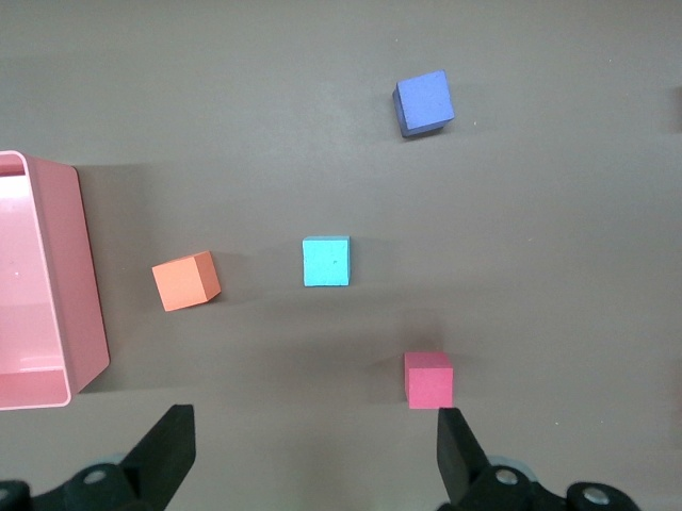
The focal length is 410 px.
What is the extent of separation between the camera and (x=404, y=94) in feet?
1.647

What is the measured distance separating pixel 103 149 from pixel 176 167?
0.105 m

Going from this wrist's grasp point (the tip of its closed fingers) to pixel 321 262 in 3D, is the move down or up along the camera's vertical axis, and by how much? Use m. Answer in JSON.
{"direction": "up", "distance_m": 0.059}

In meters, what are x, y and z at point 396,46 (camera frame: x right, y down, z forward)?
(0.070, -0.285, 0.546)

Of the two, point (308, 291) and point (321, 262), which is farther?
point (308, 291)

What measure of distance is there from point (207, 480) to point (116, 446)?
15.2 cm

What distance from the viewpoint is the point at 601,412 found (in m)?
0.615

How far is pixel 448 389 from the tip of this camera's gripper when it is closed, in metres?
0.433

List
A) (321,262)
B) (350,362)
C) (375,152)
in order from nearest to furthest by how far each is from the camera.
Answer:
(321,262) → (375,152) → (350,362)

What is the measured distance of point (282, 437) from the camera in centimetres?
63.4

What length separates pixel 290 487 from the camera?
64.7 cm

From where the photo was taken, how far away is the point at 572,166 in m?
0.563

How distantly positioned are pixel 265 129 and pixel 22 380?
50.1cm

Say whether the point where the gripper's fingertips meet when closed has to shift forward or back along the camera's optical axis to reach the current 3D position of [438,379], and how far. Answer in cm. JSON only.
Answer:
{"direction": "forward", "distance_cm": 38.9}

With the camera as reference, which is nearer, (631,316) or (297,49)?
(297,49)

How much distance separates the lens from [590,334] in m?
0.598

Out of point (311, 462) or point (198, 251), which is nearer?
point (198, 251)

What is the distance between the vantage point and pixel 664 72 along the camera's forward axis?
0.542m

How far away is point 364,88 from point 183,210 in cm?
30.3

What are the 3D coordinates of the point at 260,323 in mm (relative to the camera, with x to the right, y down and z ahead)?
(-123, 93, 608)

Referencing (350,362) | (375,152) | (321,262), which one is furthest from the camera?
(350,362)

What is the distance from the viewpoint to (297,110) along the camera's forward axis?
56.1 centimetres

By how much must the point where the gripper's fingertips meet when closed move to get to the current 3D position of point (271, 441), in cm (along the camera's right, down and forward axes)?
(-10.3, 21.8, 47.2)

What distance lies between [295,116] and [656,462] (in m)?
0.743

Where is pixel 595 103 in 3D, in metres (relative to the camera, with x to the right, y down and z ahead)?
(0.337, -0.210, 0.550)

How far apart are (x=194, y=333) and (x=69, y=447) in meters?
0.283

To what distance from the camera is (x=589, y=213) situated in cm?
57.2
